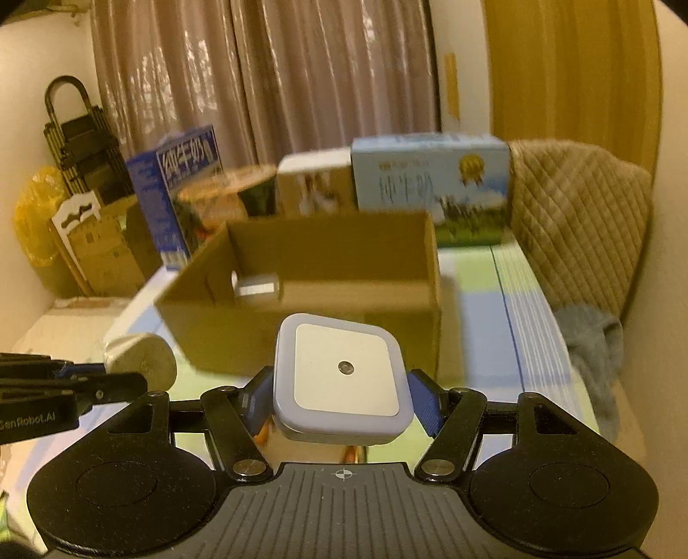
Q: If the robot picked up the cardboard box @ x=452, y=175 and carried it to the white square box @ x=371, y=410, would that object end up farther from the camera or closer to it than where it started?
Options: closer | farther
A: closer
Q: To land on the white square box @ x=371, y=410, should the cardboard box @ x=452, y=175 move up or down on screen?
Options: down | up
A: down
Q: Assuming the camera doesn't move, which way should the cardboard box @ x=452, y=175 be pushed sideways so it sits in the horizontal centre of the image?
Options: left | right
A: left
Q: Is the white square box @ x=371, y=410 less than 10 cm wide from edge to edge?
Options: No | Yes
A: Yes
